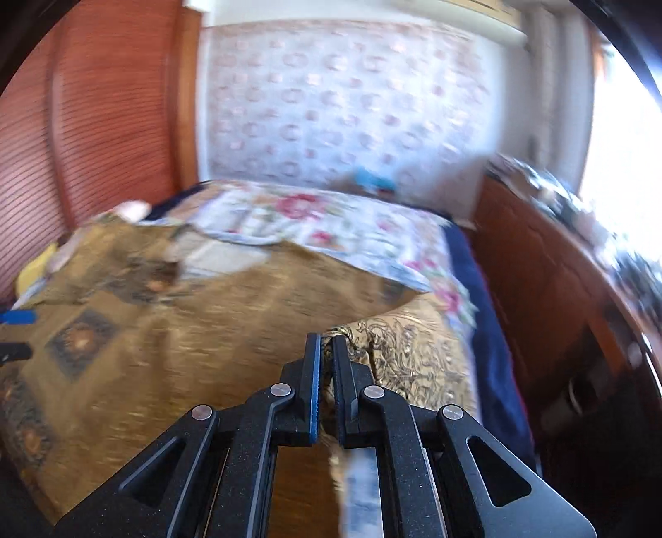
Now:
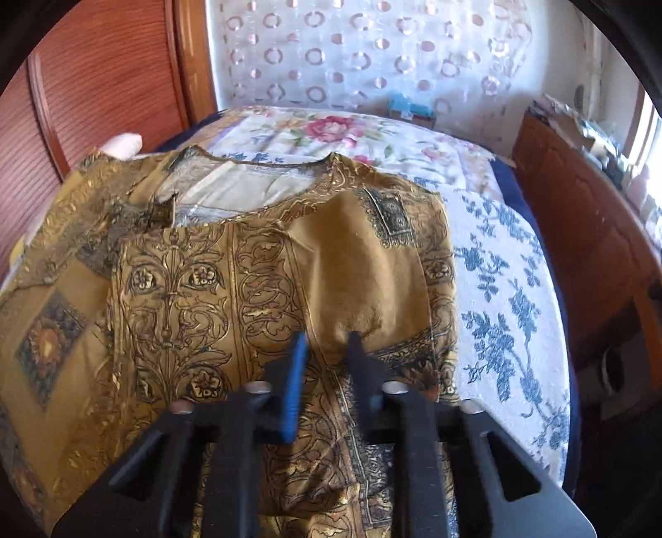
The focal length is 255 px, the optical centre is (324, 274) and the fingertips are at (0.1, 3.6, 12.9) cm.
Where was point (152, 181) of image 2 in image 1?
[160, 246]
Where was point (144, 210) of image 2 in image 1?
[158, 265]
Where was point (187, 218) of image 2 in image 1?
[189, 274]
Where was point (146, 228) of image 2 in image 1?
[161, 277]
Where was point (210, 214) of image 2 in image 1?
[204, 273]
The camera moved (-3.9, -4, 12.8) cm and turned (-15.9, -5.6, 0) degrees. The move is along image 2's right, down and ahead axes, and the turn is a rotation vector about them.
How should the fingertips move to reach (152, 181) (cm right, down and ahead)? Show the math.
Same point in image 1: (160, 246)
Lens distortion: too large to triangulate
Estimated depth: about 22.8 cm
Right of the camera: about -19.5 cm
Down from the camera: about -10.5 cm
Offset = (right, down, depth) - fingertips = (-19.5, -10.5, 22.8) - (0.1, 3.6, 12.9) = (-19.6, -14.1, 9.9) cm
Would closing now pinch that exact spot? no
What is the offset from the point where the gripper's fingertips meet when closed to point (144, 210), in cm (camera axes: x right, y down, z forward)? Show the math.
Same point in image 1: (158, 265)
Lens distortion: large, but it mostly cancels out here
Corrected for the turn = (158, 265) rotated by (15.9, 5.6, 0) degrees = (185, 194)
Disparity in x = 185 - 144 = 41 px
Pixels from centre = 185 - 324 = -139 px
Depth = (focal length * move right - pixels from centre * move ahead) / disparity = (255 * (-3.9) - (-139) * 12.8) / 41 = (-994.5 - (-1779.2)) / 41 = 784.7 / 41 = 19.1 cm
Right of the camera: about -16.9 cm
Down from the camera: about -6.0 cm
Offset = (right, down, depth) - fingertips = (-16.9, -6.0, 19.1) - (0.1, 3.6, 12.9) = (-17.0, -9.6, 6.2) cm
Would closing now pinch that exact spot? no
